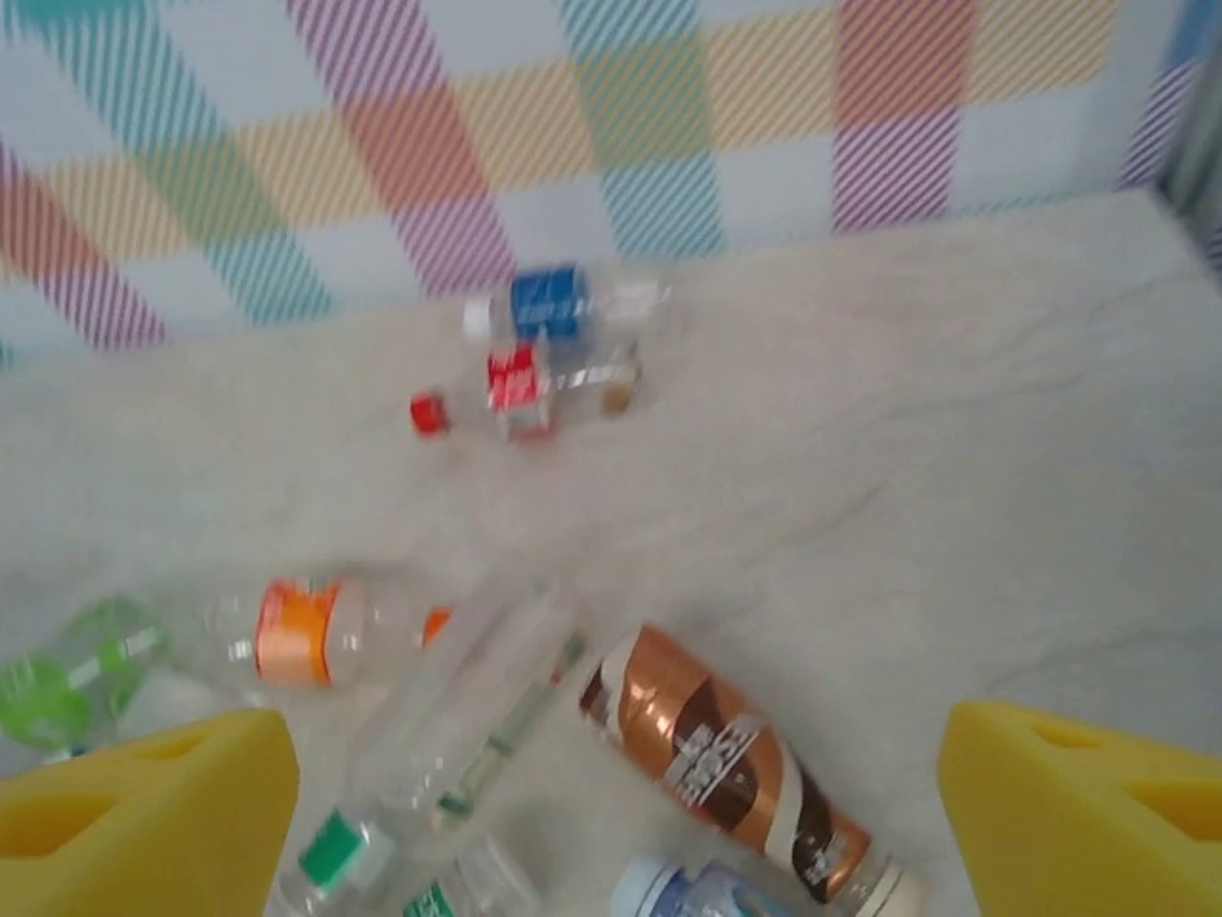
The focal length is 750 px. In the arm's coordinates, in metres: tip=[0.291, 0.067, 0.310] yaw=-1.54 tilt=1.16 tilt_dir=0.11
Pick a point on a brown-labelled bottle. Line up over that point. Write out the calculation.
Brown-labelled bottle: pixel (736, 755)
Going straight down, the gripper lands: below the picture
Error right in the picture ≈ 0.009 m
Error up in the picture ≈ 0.074 m
Picture right, in the arm's axes = (cos(yaw), sin(yaw)) = (cos(-1.54), sin(-1.54)) = (0.031, -1.000)
Picture up, in the arm's axes = (-sin(yaw), cos(yaw)) = (1.000, 0.031)
Move = error right × picture right + error up × picture up = 0.009 × (0.031, -1.000) + 0.074 × (1.000, 0.031) = (0.074, -0.007) m
New position = tip + move = (0.291, 0.067) + (0.074, -0.007) = (0.365, 0.060) m
Length of the move = √(0.074² + (-0.007)²) = 0.074 m
Lined up before moving (within 0.02 m)? 0.074 ≥ 0.02, so no
